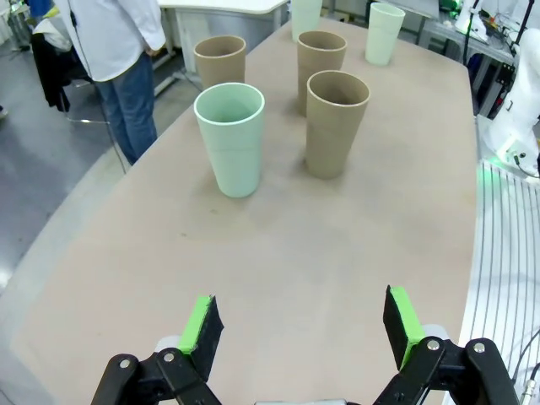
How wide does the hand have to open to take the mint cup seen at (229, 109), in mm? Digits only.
75
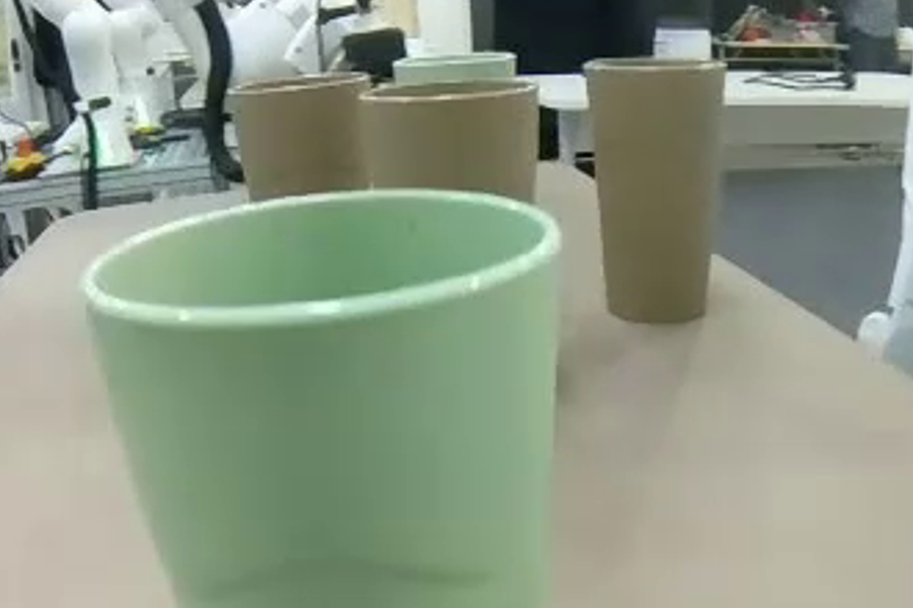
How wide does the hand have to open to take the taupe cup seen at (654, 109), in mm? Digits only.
73
